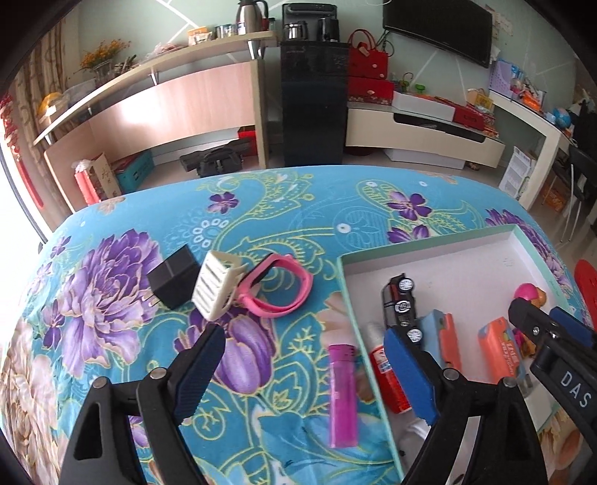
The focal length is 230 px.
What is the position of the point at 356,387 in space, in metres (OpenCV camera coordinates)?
(0.040, 0.093, 0.150)

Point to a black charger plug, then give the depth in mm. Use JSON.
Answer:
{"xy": [174, 278], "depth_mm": 172}

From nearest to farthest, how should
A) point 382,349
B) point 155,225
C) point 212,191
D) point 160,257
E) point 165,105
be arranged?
point 382,349
point 160,257
point 155,225
point 212,191
point 165,105

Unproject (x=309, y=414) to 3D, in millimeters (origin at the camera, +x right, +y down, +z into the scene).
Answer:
(4, 109, 139)

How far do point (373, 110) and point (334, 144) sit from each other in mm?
291

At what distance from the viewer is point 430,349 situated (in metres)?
0.137

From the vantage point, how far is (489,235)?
0.737 ft

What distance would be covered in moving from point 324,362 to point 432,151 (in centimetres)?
148.6

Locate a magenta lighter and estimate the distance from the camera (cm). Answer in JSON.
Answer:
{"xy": [342, 396], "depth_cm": 14.1}

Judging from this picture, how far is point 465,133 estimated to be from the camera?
1.044 meters

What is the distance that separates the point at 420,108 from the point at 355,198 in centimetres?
123.7

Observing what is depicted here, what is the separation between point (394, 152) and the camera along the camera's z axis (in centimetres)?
122.7

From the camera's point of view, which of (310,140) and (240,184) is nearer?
(240,184)

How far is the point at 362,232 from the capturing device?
24.7 cm

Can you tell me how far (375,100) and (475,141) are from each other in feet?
2.550

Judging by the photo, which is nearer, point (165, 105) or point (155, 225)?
point (155, 225)

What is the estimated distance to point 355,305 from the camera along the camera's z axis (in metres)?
0.193

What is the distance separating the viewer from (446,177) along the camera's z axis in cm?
32.9

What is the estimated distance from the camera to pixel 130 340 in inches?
6.53

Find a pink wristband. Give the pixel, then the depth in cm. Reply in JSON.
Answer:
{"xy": [276, 291], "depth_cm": 20.8}

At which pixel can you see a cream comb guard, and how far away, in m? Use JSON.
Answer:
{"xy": [218, 285], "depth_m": 0.161}
